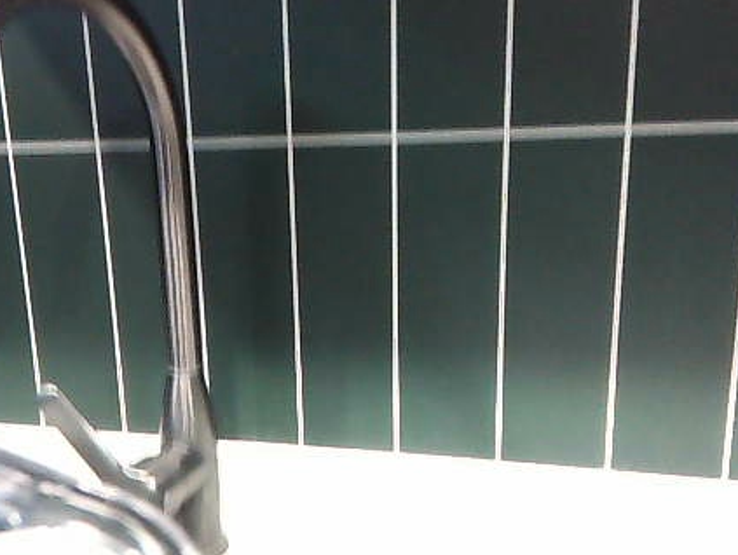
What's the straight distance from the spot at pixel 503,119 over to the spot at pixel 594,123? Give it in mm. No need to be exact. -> ~58 mm
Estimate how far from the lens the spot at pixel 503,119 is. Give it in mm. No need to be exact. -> Maybe 553 mm.
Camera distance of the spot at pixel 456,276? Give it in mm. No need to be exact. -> Approximately 578 mm.
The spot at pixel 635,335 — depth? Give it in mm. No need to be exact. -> 561 mm.
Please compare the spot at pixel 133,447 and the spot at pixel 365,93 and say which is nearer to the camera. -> The spot at pixel 365,93 is in front.
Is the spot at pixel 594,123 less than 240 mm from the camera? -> no
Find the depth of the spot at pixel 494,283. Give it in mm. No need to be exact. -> About 574 mm from the camera.
